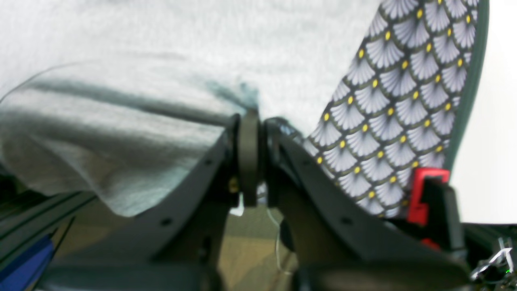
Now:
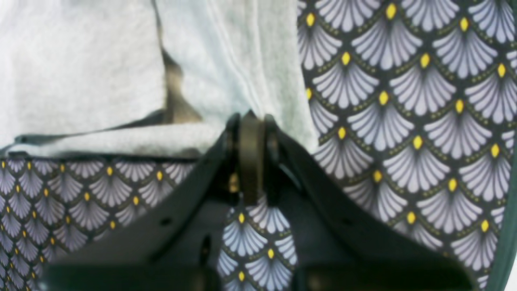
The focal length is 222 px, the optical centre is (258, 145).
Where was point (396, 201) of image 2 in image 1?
[425, 34]
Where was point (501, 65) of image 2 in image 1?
out of view
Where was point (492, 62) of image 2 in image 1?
out of view
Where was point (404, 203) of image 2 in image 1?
[430, 36]
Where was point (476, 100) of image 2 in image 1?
out of view
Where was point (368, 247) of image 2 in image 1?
on the gripper
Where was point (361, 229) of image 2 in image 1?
on the gripper
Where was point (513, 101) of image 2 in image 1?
out of view
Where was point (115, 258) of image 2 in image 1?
on the gripper
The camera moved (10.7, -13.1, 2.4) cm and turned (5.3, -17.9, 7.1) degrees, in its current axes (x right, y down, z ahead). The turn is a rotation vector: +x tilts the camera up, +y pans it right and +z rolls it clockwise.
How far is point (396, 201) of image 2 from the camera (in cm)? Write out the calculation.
Same point in image 1: (425, 34)
Lens distortion: small
Without the rotation = (425, 34) rotated by (-5.3, 17.9, -7.1) degrees = (535, -5)
Parallax in y = -5 − 201 = -206 px
Pixels from centre = -5 − 145 = -150 px
Depth = (focal length × move down − pixels from centre × move ahead) / parallax = (222 × (-13.1) − (-150) × 2.4) / (-206) = (-2908.2 − (-360)) / (-206) = -2548.2 / (-206) = 12.4 cm
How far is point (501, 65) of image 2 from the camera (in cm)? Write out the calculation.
Same point in image 1: out of view, so can't triangulate
Depth by eye ≈ 10.6 cm
